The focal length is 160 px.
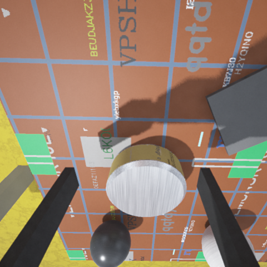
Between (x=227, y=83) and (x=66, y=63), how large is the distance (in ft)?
0.47

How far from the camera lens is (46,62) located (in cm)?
13.9

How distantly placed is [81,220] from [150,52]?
25.2 cm

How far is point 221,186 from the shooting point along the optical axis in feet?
0.66

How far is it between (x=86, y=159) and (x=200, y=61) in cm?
15.6

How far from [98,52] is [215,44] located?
96 mm

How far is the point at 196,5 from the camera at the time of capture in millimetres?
112

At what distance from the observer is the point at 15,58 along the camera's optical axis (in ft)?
0.46

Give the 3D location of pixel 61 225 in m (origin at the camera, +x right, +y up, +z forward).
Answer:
(-0.115, -0.147, 0.260)

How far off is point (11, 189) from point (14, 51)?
59.27 inches

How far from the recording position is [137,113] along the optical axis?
15.7 centimetres

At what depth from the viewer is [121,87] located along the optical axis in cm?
14.6

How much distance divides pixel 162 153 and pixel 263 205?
187 mm

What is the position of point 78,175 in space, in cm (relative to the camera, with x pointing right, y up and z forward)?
(-6.8, -5.3, 20.4)

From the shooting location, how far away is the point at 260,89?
0.435ft

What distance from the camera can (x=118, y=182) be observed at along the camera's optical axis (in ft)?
0.52

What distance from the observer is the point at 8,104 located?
0.16m

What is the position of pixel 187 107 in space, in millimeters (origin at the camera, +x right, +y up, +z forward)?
(53, 25, 151)
